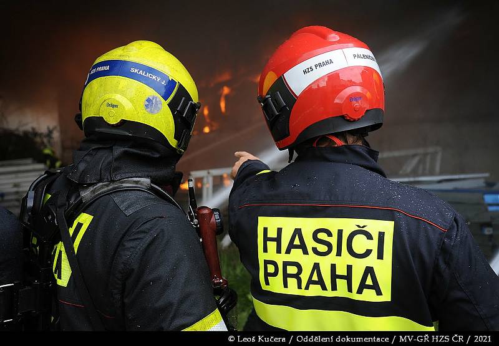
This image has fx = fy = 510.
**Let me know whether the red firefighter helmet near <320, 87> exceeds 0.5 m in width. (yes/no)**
no

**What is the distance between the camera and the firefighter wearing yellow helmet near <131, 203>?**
The firefighter wearing yellow helmet near <131, 203> has a depth from the camera of 1.108 m.

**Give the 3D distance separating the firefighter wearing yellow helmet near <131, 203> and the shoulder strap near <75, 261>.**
The 3D distance between the firefighter wearing yellow helmet near <131, 203> and the shoulder strap near <75, 261> comes to 0.175 m.

